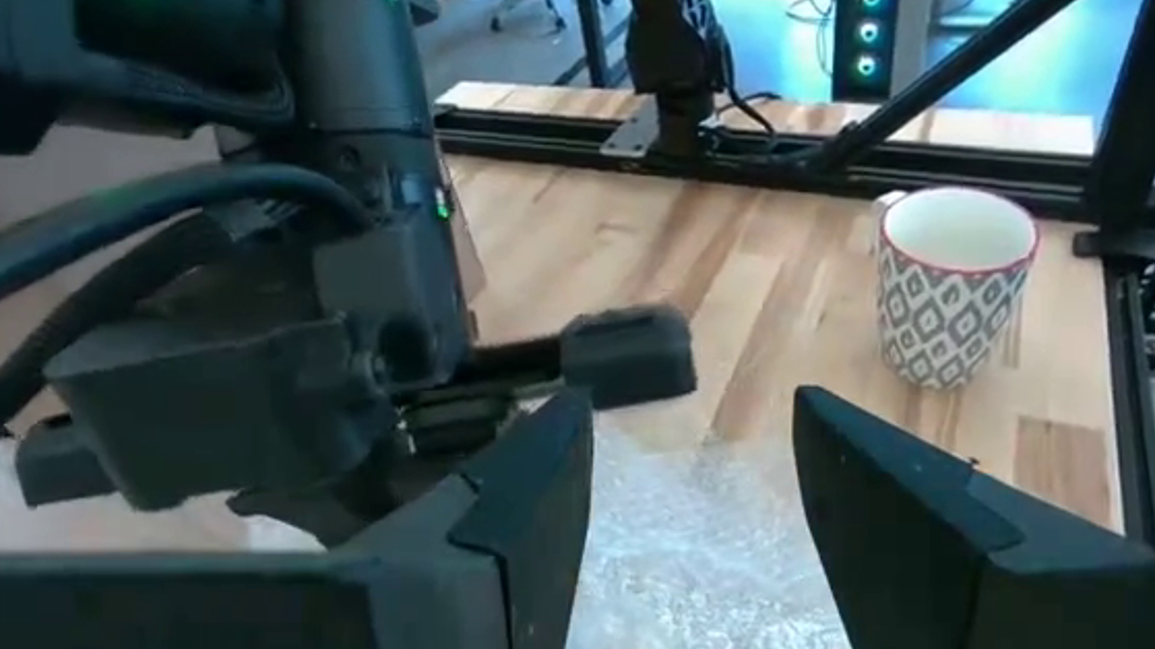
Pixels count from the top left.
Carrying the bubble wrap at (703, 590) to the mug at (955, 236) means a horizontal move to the right in the frame.
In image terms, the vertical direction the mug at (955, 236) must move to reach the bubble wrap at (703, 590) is down.
